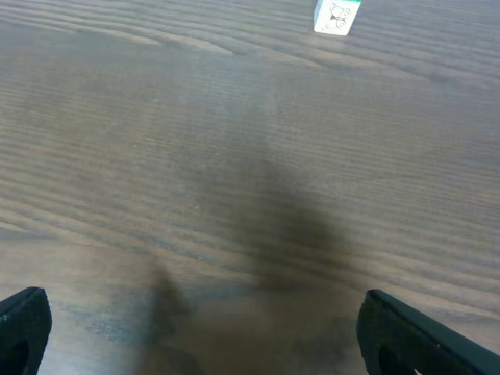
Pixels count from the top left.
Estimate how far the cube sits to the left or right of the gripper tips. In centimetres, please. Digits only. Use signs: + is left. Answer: -10.8
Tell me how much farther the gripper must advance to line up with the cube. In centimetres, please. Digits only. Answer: 25.1
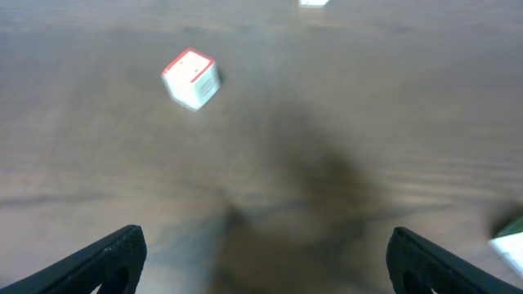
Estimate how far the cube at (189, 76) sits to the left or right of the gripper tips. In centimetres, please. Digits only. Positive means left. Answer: +5.7
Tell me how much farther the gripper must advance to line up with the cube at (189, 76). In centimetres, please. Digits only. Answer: 13.9
